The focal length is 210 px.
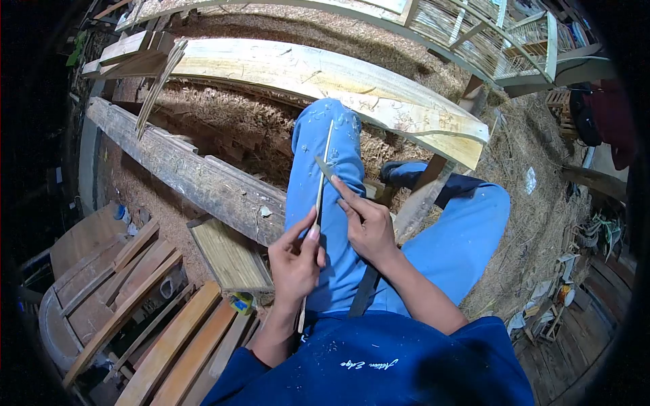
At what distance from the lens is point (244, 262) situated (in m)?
0.83

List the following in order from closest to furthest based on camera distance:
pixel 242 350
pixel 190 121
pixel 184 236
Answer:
pixel 242 350 < pixel 190 121 < pixel 184 236

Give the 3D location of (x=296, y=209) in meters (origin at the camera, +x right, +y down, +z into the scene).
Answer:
(-0.048, 0.005, 0.341)

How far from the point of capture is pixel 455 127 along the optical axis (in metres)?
0.35

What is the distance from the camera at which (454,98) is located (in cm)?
76.6

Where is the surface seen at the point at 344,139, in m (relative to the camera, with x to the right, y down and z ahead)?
(0.030, -0.108, 0.328)

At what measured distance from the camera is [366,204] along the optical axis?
311 mm

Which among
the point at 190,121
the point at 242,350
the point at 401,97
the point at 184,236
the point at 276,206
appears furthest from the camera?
the point at 184,236

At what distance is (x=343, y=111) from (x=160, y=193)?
5.260ft

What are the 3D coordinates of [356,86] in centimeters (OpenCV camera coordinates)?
(6.1, -24.1, 36.6)

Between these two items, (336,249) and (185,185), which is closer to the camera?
(336,249)

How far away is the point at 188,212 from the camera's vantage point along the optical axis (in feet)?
3.90

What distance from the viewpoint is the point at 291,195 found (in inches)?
13.90

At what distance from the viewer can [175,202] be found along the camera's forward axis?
1.21 meters

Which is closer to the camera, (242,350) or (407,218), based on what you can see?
(242,350)

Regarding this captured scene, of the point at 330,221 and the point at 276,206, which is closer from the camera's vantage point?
the point at 330,221

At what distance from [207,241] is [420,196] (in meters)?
0.89

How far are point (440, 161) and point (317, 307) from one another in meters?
0.49

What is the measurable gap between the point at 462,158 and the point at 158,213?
6.076 ft

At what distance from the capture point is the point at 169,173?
516mm

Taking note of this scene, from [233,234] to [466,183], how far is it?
0.87 metres

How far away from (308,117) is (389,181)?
0.59 meters

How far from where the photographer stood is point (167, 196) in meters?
1.22
